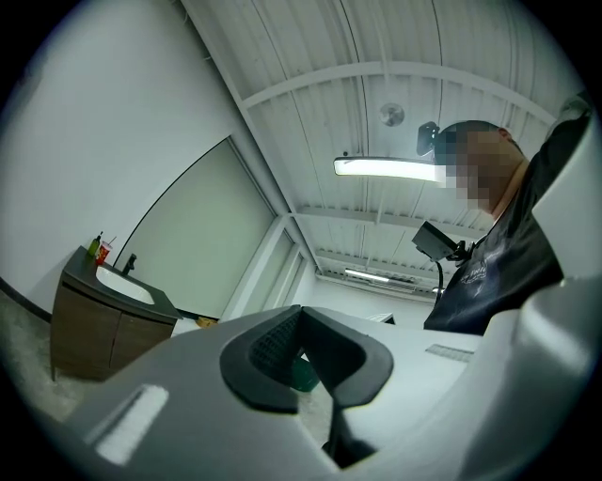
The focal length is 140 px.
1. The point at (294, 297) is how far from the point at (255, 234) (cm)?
Around 212.0 cm
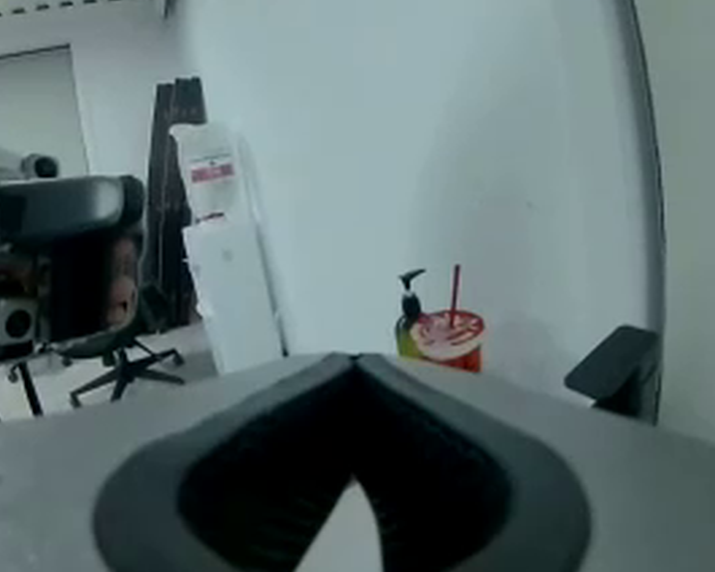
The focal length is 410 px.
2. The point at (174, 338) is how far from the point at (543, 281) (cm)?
Around 269.5 cm
